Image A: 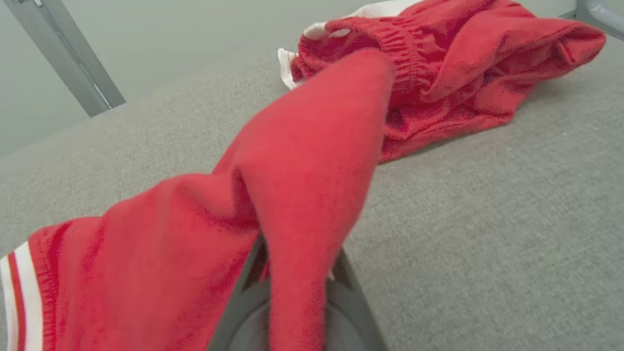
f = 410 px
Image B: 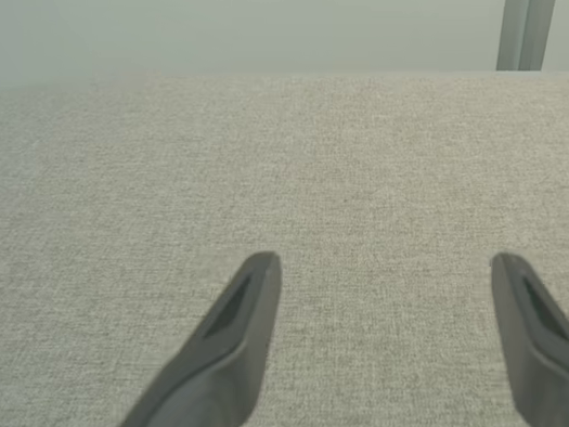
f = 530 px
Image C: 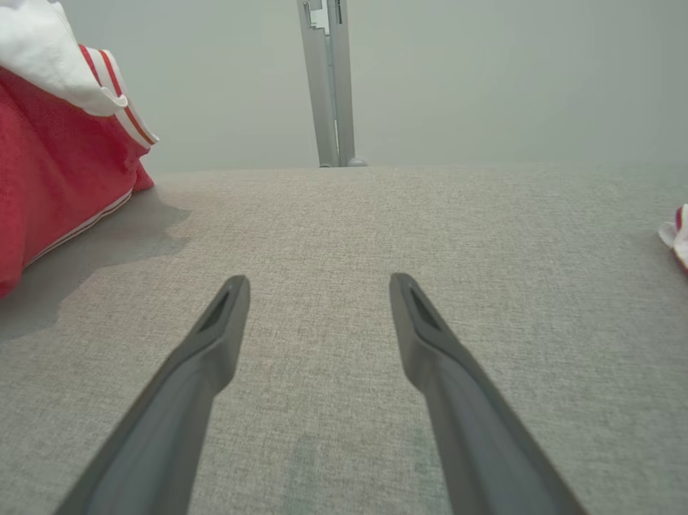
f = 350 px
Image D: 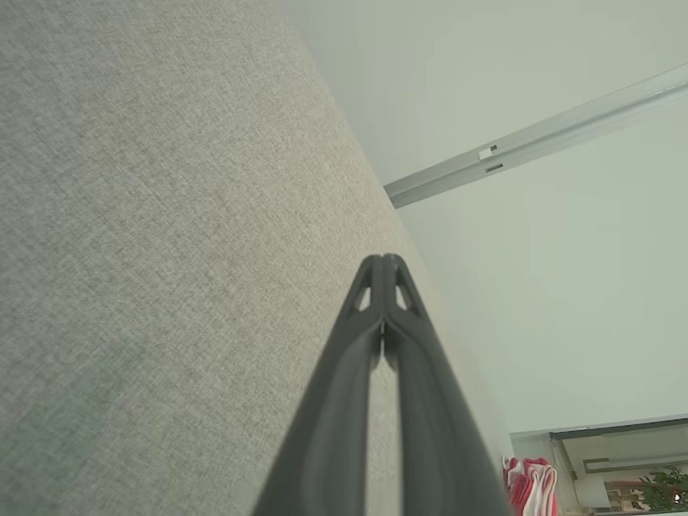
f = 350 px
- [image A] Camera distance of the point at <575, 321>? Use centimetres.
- roughly 15.6 centimetres
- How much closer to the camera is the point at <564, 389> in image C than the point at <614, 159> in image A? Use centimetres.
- 4.6 centimetres
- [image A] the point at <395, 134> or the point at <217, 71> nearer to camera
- the point at <395, 134>
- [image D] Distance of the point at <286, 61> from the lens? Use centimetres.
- roughly 29.2 centimetres
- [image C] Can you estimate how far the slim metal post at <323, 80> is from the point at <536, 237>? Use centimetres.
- roughly 39.7 centimetres
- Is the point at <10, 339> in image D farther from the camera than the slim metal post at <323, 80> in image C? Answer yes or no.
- no
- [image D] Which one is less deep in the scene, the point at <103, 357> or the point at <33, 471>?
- the point at <33, 471>
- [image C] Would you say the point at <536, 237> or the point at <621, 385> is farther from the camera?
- the point at <536, 237>
